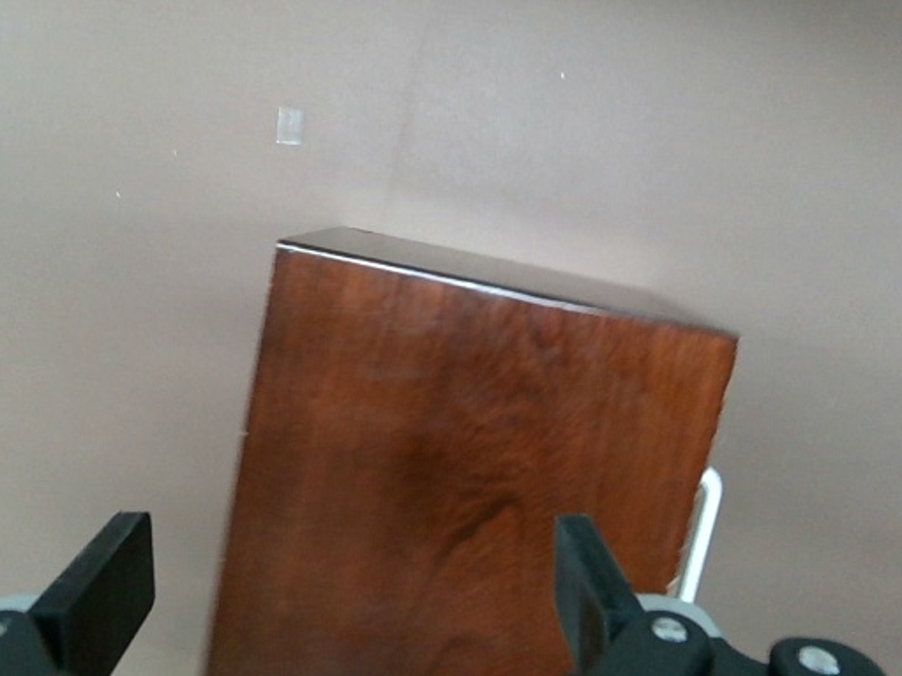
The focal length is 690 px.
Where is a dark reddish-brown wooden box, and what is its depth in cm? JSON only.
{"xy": [472, 486], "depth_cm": 38.4}
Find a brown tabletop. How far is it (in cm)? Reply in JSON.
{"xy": [57, 195], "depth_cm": 60.6}
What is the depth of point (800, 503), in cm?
57.6
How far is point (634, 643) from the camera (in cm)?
10.1
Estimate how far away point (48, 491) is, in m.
0.63
